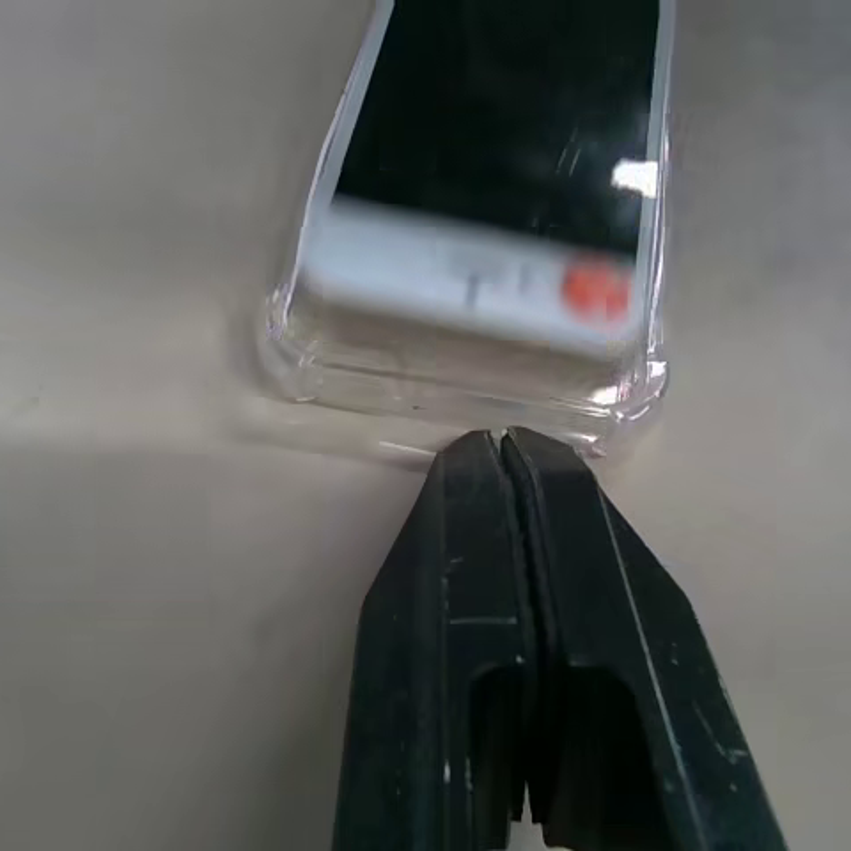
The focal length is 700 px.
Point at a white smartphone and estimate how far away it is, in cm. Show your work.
Pixel: (490, 194)
Edge pixels: (320, 163), (664, 179)
Apparent size = sqrt((664 - 320)^2 + (179 - 163)^2) = 344 px
Actual size: about 5.5 cm
Distance from the camera = focal length * actual size / apparent size = 700 * 5.5 / 344 = 11.2 cm
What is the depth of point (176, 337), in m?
0.11
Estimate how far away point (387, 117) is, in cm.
11.0
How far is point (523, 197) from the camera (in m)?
0.11
